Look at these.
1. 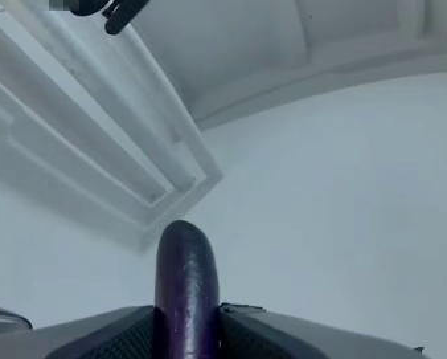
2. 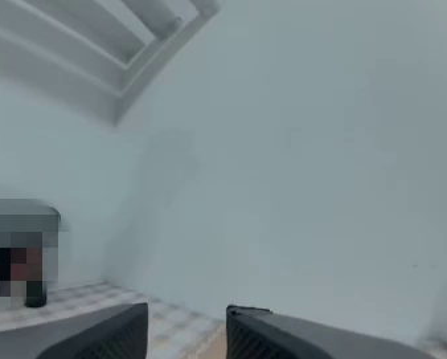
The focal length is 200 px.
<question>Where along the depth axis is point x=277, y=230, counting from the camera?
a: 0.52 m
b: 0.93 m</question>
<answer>a</answer>
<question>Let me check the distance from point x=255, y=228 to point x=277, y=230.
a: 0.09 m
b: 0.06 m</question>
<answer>b</answer>
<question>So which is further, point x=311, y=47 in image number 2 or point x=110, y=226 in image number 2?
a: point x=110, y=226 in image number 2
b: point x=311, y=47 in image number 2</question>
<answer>a</answer>
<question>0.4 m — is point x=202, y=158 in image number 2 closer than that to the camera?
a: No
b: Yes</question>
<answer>a</answer>
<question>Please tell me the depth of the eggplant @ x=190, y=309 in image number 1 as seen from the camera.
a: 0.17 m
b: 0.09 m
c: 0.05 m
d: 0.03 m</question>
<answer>b</answer>
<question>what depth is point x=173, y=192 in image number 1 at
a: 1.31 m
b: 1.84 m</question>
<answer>a</answer>
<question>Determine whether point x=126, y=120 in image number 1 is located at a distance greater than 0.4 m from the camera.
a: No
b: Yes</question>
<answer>b</answer>
